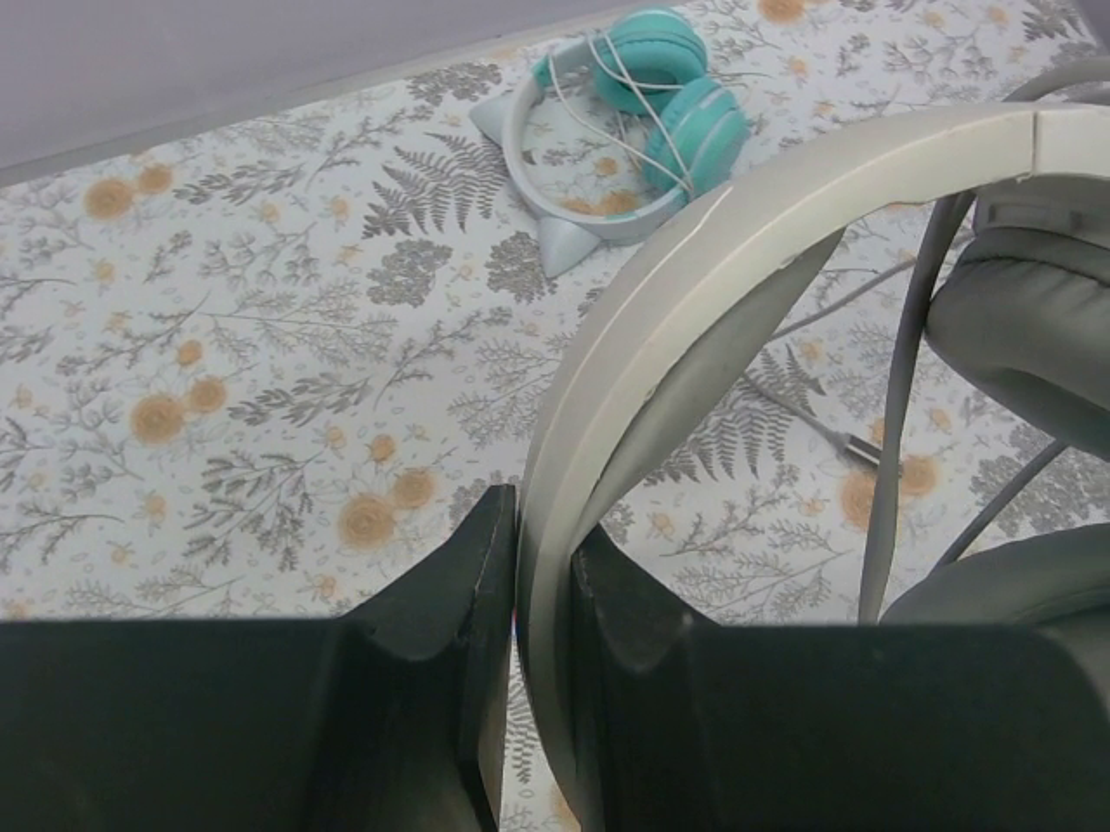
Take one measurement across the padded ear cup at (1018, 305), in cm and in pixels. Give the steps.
Actual size ≈ 3.9 cm
Endpoints: (1018, 229), (1018, 413)
Size in the image = 413 − 229 = 184 px
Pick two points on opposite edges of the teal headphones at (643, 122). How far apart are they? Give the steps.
Actual size ≈ 17.1 cm
Endpoints: (515, 185), (722, 84)
Size in the image = √((722 − 515)² + (185 − 84)²) = 230 px
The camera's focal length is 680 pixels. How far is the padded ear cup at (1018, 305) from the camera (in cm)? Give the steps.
Depth = focal length × actual size ÷ size in the image = 680 × 3.9 ÷ 184 = 14.4 cm
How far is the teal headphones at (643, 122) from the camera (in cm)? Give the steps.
Depth = focal length × actual size ÷ size in the image = 680 × 17.1 ÷ 230 = 50.6 cm
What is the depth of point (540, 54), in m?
0.60
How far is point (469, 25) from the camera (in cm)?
60.3
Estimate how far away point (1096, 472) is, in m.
0.50
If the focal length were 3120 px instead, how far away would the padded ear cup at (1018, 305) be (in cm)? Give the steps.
Depth = focal length × actual size ÷ size in the image = 3120 × 3.9 ÷ 184 = 66.1 cm
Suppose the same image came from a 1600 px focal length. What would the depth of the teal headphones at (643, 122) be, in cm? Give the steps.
Depth = focal length × actual size ÷ size in the image = 1600 × 17.1 ÷ 230 = 119.0 cm
